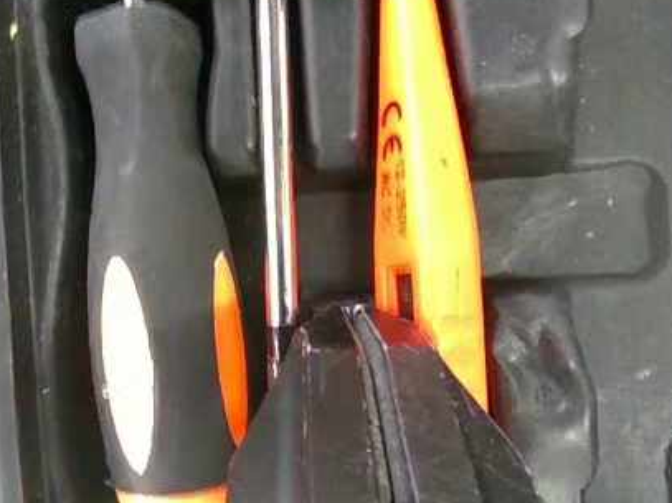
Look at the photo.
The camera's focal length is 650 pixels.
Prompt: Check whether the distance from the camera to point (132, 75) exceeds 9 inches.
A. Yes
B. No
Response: B. No

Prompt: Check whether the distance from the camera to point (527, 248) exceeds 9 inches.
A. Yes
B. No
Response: B. No

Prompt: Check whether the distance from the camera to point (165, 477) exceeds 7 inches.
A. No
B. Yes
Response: A. No

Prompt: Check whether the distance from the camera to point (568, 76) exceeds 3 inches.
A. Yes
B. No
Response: A. Yes

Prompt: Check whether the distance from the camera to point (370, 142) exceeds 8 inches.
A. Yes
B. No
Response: B. No

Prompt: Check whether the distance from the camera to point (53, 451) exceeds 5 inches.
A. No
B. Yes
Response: A. No

